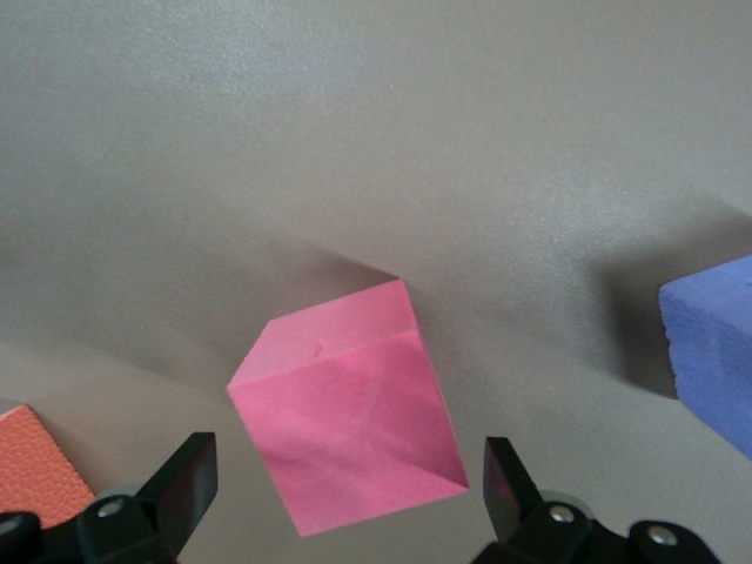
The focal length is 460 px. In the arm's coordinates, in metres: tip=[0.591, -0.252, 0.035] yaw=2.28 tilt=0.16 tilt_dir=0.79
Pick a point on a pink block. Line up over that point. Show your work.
Pink block: pixel (335, 393)
Going straight down, the gripper lands at: (351, 459)
Offset right in the picture ≈ -0.003 m
Offset up in the picture ≈ 0.035 m
Picture right, in the arm's axes = (cos(yaw), sin(yaw)) = (cos(2.28), sin(2.28)) = (-0.651, 0.759)
Picture up, in the arm's axes = (-sin(yaw), cos(yaw)) = (-0.759, -0.651)
Move = offset right × picture right + offset up × picture up = -0.003 × (-0.651, 0.759) + 0.035 × (-0.759, -0.651) = (-0.025, -0.025) m
New position = tip + move = (0.591, -0.252) + (-0.025, -0.025) = (0.566, -0.277) m
Distance to move = √((-0.025)² + (-0.025)²) = 0.035 m
Lined up before the move (within 0.02 m)? 0.035 ≥ 0.02, so no
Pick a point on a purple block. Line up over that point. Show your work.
Purple block: pixel (706, 306)
Going straight down, the gripper lands at: (351, 459)
Offset right in the picture ≈ 0.131 m
Offset up in the picture ≈ 0.051 m
Picture right, in the arm's axes = (cos(yaw), sin(yaw)) = (cos(2.28), sin(2.28)) = (-0.651, 0.759)
Picture up, in the arm's axes = (-sin(yaw), cos(yaw)) = (-0.759, -0.651)
Move = offset right × picture right + offset up × picture up = 0.131 × (-0.651, 0.759) + 0.051 × (-0.759, -0.651) = (-0.124, 0.066) m
New position = tip + move = (0.591, -0.252) + (-0.124, 0.066) = (0.467, -0.186) m
Distance to move = √((-0.124)² + 0.066²) = 0.140 m
Lined up before the move (within 0.02 m)? 0.140 ≥ 0.02, so no
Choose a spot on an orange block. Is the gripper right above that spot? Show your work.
Orange block: pixel (40, 482)
Going straight down, the gripper lands at: (351, 459)
Offset right in the picture ≈ -0.136 m
Offset up in the picture ≈ -0.027 m
Picture right, in the arm's axes = (cos(yaw), sin(yaw)) = (cos(2.28), sin(2.28)) = (-0.651, 0.759)
Picture up, in the arm's axes = (-sin(yaw), cos(yaw)) = (-0.759, -0.651)
Move = offset right × picture right + offset up × picture up = -0.136 × (-0.651, 0.759) + (-0.027) × (-0.759, -0.651) = (0.109, -0.086) m
New position = tip + move = (0.591, -0.252) + (0.109, -0.086) = (0.700, -0.338) m
Distance to move = √(0.109² + (-0.086)²) = 0.139 m
Lined up (within 0.02 m)? 0.139 ≥ 0.02, so no
